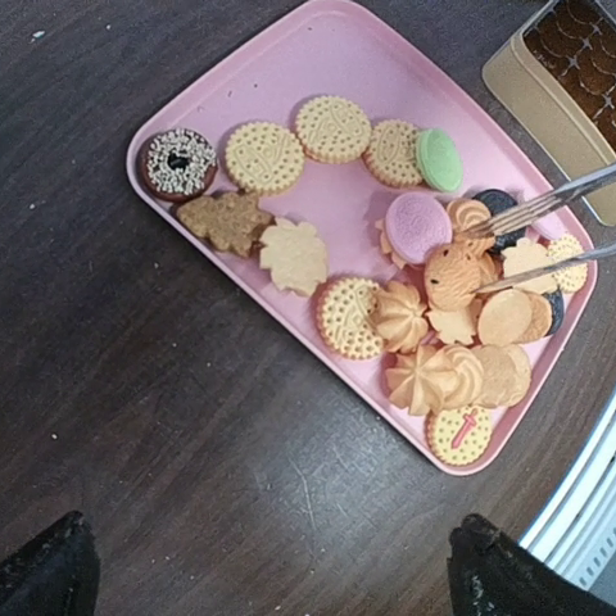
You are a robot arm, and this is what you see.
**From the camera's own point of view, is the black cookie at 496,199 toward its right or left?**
Right

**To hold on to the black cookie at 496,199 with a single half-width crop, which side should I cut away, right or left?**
Left

